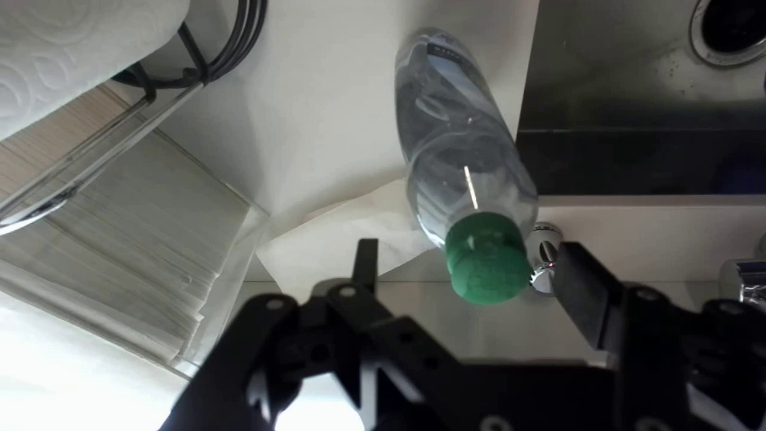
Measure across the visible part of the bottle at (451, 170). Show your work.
True size ~ 5.5 cm
Endpoints: (407, 191), (513, 142)
Apparent size = sqrt((513 - 407)**2 + (191 - 142)**2) = 117 px
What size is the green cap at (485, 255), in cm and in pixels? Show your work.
True size ~ 3.3 cm
Endpoints: (473, 213), (499, 302)
Apparent size = sqrt((499 - 473)**2 + (302 - 213)**2) = 93 px
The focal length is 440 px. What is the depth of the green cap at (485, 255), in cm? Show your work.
Depth = focal length * true size / apparent size = 440 * 3.3 / 93 = 15.6 cm
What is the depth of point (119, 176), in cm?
30.9
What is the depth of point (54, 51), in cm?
16.8
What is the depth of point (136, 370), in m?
0.270
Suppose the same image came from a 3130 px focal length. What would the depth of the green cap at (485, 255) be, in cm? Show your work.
Depth = focal length * true size / apparent size = 3130 * 3.3 / 93 = 111.1 cm
